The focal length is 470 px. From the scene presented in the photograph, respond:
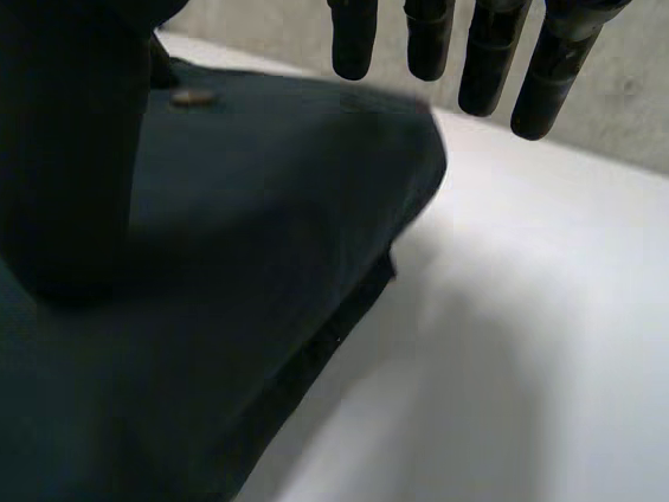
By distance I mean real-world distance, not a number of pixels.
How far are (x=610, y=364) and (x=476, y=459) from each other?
0.113 m

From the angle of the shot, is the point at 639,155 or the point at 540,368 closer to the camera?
the point at 540,368

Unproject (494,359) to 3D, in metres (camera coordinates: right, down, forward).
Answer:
(0.094, 0.064, 0.275)

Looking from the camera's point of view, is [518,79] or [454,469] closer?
[454,469]

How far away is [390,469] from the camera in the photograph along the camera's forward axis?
223mm

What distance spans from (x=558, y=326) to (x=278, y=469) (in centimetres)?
19.3

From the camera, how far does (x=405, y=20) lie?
1.954ft

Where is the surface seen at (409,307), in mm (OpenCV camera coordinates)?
(49, 37, 307)

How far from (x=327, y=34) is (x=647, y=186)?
0.460 m

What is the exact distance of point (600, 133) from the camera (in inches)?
20.06

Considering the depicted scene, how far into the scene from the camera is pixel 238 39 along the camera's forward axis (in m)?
0.774

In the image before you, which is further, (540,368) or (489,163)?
(489,163)

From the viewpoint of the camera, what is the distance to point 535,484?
22.2 centimetres

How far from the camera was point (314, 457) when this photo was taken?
0.226 m

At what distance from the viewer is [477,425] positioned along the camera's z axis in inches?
9.50

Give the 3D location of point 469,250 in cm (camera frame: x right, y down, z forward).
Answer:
(10.3, -0.1, 35.5)

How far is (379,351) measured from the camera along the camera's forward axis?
27.7 centimetres

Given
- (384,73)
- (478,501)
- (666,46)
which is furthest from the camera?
(384,73)

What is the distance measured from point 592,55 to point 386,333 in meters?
0.408

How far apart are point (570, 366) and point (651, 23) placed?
15.10 inches

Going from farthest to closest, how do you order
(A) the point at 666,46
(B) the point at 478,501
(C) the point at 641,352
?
1. (A) the point at 666,46
2. (C) the point at 641,352
3. (B) the point at 478,501

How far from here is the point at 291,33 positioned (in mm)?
706

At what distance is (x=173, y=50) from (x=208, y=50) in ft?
0.201
